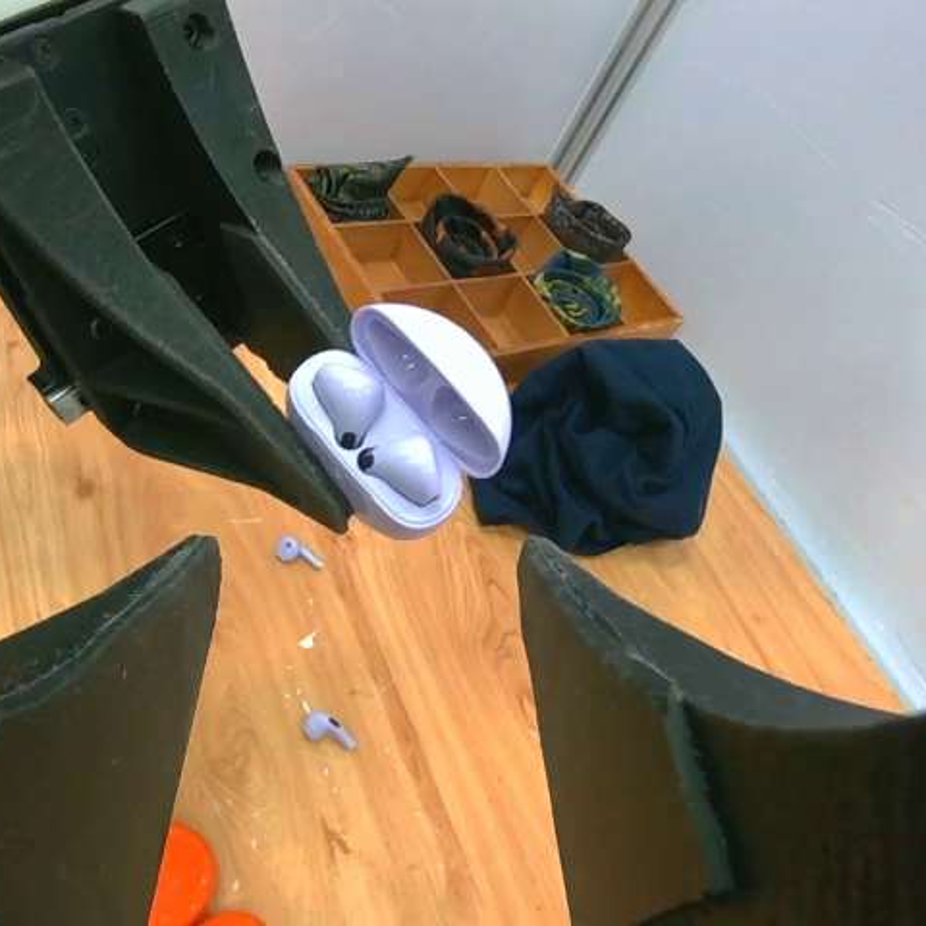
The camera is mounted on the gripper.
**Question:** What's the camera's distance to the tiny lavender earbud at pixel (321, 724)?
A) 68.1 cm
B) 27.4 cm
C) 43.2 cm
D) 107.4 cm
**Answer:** C)

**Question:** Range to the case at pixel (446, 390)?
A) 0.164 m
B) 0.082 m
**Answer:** A)

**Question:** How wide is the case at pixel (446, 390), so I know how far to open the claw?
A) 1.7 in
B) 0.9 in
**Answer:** A)

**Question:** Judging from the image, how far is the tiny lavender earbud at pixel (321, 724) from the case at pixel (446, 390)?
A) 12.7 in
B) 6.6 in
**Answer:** A)

